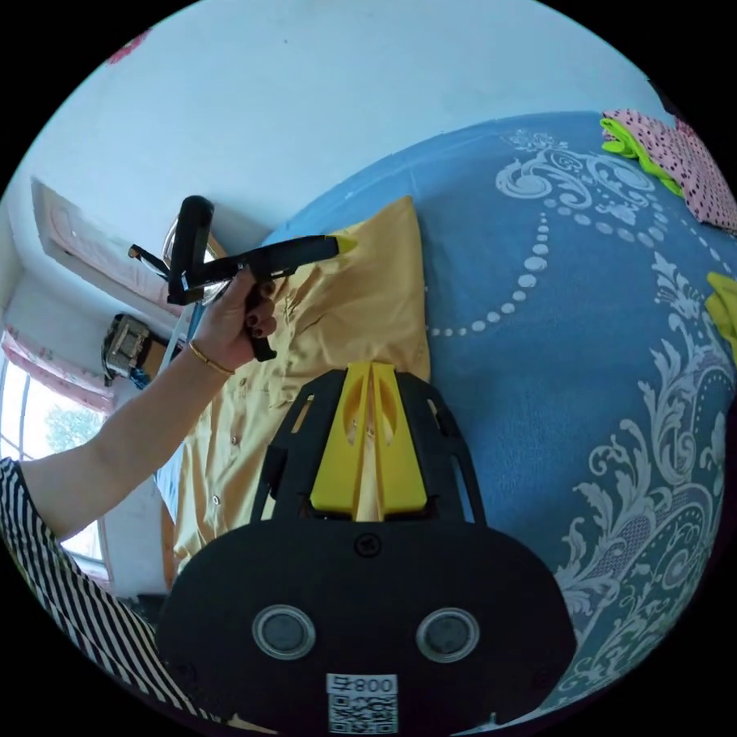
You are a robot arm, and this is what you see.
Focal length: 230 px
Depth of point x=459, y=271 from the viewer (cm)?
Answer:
around 17.0cm
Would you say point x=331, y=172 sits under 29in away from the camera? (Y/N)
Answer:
Y
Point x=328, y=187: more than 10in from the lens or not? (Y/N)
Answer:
Y
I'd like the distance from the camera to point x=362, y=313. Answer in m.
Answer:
around 0.205m
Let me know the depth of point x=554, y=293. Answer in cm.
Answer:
around 11.8cm
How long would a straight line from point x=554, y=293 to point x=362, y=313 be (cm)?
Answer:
around 15.9cm
